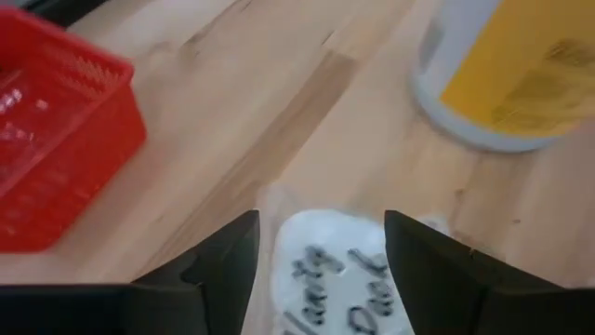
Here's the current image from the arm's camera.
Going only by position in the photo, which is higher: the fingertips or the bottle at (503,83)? the bottle at (503,83)
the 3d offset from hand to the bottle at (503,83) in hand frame right by 9.2 centimetres, up by 4.5 centimetres and forward by 5.9 centimetres
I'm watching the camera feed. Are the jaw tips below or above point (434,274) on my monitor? above
